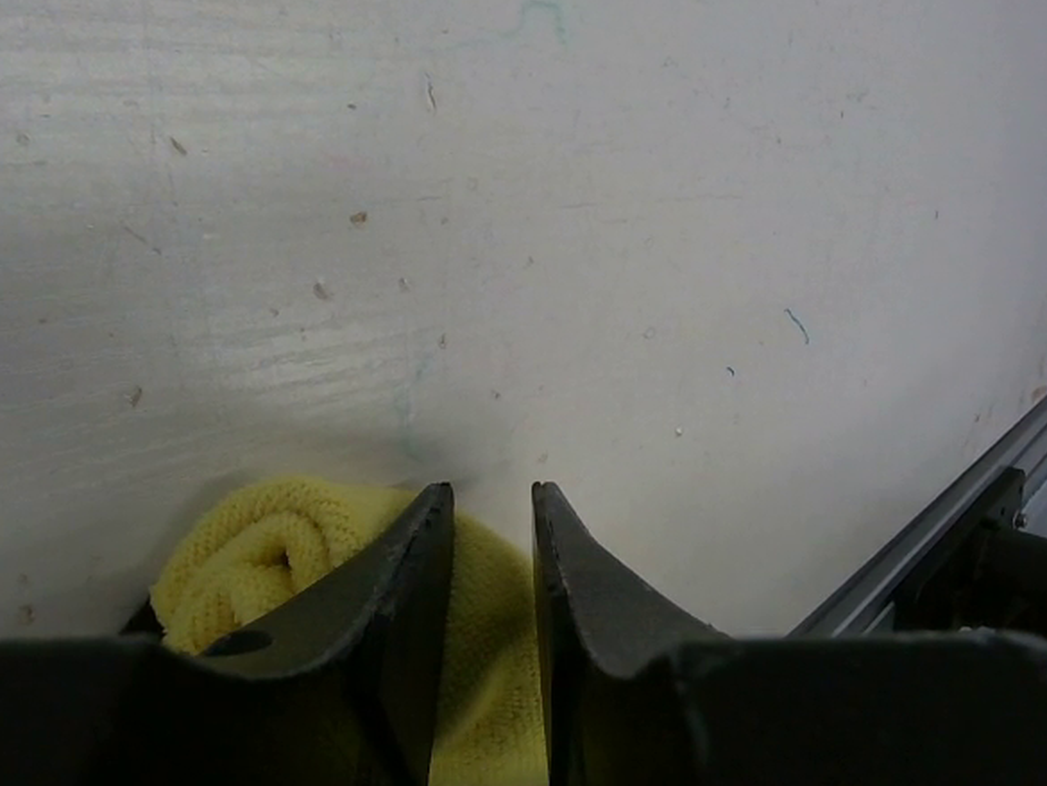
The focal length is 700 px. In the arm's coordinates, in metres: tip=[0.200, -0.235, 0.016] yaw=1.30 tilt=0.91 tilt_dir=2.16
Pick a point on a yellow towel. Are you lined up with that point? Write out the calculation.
Yellow towel: pixel (281, 532)
Going straight down, the gripper lands at: (457, 477)
Error right in the picture ≈ -0.046 m
Error up in the picture ≈ 0.004 m
Picture right, in the arm's axes = (cos(yaw), sin(yaw)) = (cos(1.30), sin(1.30)) = (0.267, 0.964)
Picture up, in the arm's axes = (-sin(yaw), cos(yaw)) = (-0.964, 0.267)
Move = error right × picture right + error up × picture up = -0.046 × (0.267, 0.964) + 0.004 × (-0.964, 0.267) = (-0.016, -0.043) m
New position = tip + move = (0.200, -0.235) + (-0.016, -0.043) = (0.184, -0.278) m
Length of the move = √((-0.016)² + (-0.043)²) = 0.046 m
Lined up (within 0.02 m)? 0.046 ≥ 0.02, so no
